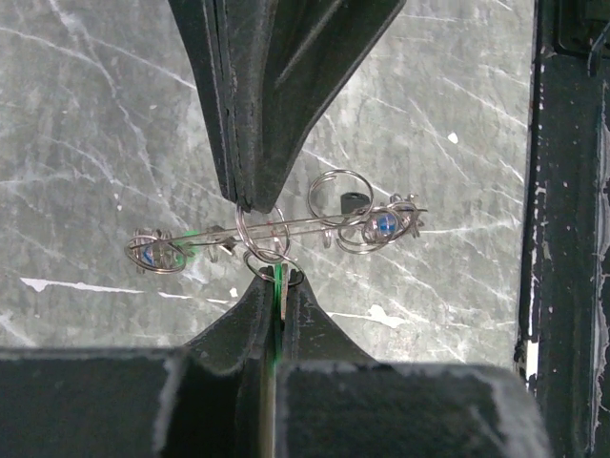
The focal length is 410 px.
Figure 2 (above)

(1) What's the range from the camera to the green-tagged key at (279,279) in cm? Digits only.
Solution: 13.0
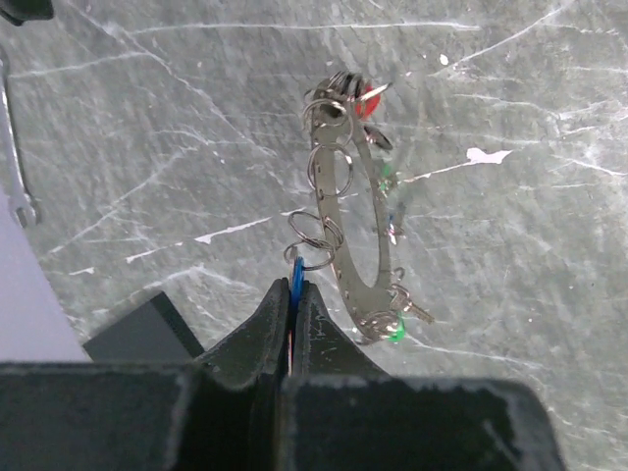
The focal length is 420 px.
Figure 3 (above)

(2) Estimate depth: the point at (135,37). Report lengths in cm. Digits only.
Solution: 42.2
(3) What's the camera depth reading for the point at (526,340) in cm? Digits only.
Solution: 37.8
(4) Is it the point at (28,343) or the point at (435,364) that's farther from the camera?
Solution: point at (28,343)
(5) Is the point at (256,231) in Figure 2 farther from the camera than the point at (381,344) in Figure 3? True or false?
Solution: False.
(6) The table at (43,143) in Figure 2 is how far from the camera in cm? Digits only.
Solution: 35.2
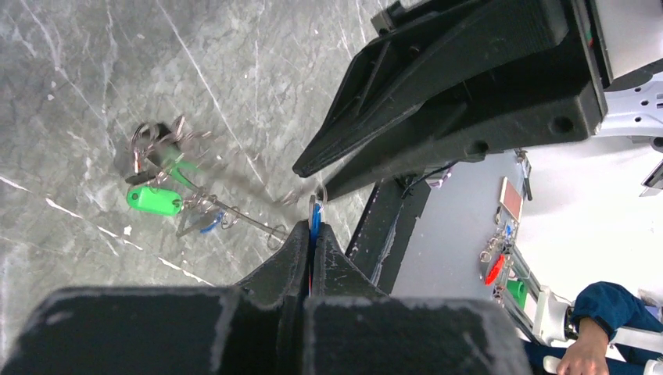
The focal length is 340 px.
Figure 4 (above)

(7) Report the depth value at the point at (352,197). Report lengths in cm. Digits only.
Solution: 49.3
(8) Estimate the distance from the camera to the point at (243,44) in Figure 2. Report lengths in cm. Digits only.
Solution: 8.9
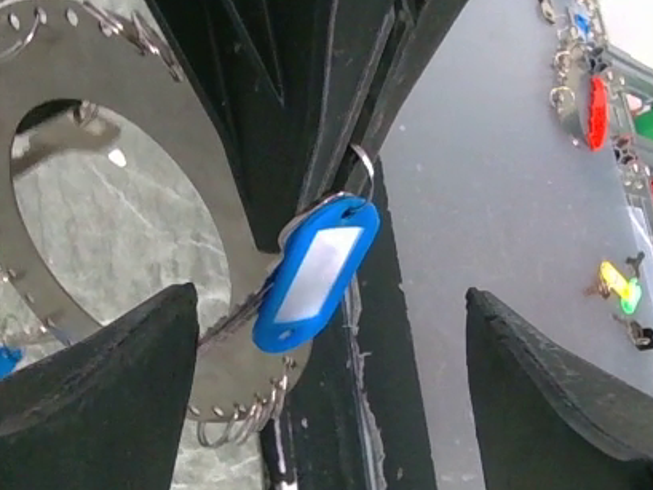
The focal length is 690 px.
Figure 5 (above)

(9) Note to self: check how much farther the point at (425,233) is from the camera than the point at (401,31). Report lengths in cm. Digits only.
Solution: 38.9
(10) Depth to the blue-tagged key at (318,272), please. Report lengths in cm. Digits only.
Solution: 15.8
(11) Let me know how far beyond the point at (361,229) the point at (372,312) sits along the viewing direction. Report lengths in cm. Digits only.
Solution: 29.7
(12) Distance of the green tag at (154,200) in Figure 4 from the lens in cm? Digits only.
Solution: 31.0
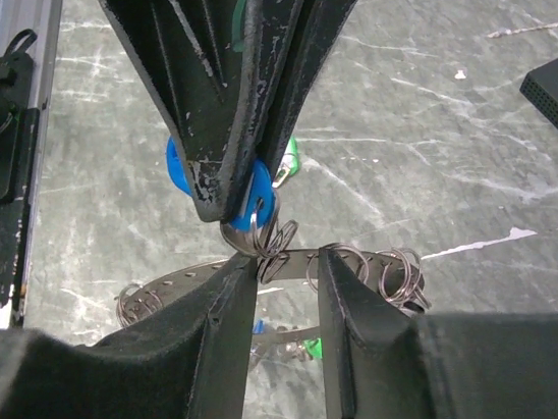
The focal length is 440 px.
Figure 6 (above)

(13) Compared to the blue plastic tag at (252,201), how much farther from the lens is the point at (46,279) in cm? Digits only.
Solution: 26.6
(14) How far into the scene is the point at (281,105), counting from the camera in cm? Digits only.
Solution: 11.7
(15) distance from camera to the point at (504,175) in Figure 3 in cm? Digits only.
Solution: 34.2
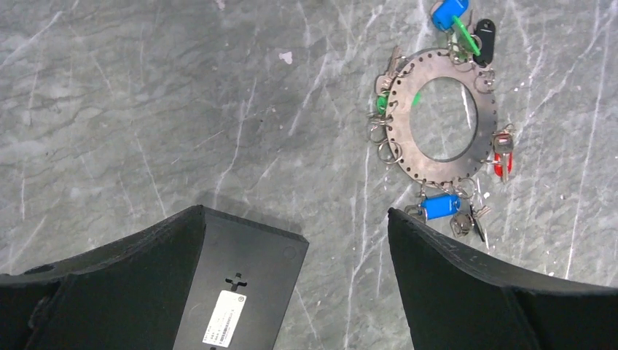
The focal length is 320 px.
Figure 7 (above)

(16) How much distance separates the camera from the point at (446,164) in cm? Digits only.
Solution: 32.7
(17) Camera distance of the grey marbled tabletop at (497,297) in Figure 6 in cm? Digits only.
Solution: 33.3
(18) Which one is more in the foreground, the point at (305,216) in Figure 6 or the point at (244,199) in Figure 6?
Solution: point at (244,199) in Figure 6
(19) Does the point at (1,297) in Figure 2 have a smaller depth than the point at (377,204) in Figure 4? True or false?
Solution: True.
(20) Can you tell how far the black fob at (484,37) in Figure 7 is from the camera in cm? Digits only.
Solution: 32.7
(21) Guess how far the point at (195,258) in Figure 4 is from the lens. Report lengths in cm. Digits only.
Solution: 34.0
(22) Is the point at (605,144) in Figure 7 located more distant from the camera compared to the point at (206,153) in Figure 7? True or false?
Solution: True.
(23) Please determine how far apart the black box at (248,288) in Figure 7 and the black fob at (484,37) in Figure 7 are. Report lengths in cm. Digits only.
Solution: 34.1
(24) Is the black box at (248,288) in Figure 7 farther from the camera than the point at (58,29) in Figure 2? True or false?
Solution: False.
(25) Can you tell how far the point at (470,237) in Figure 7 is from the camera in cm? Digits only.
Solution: 34.5
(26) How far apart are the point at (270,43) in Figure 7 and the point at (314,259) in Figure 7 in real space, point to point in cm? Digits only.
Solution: 20.1
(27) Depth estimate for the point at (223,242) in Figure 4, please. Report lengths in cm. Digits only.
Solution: 36.0
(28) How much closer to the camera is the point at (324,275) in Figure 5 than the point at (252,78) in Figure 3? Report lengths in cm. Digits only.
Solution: 23.2
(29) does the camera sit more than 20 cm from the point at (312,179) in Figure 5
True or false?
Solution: False.
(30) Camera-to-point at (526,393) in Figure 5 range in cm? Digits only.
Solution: 9.4
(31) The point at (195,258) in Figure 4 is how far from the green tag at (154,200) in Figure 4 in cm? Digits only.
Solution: 7.2
